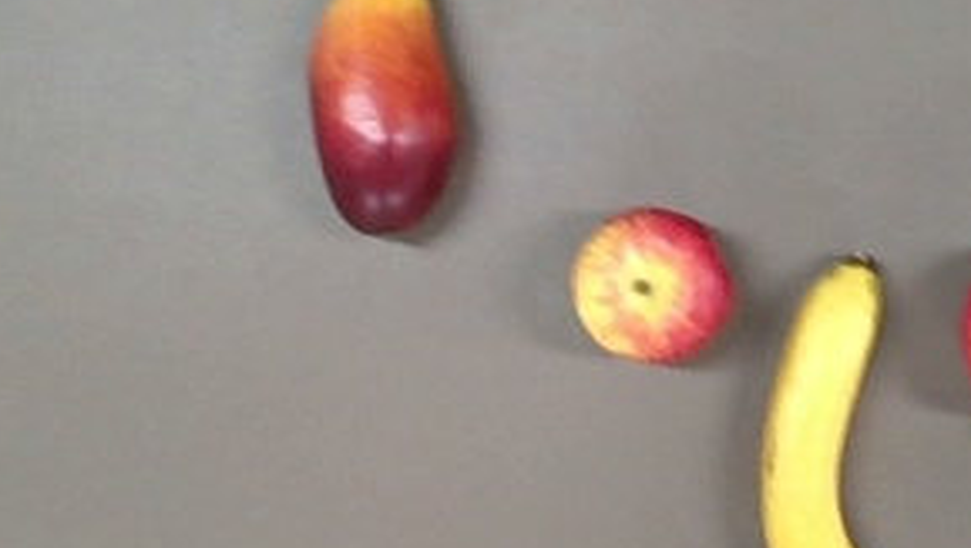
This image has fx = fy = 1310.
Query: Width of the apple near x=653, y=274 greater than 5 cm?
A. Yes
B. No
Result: A. Yes
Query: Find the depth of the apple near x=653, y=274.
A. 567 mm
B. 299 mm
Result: A. 567 mm
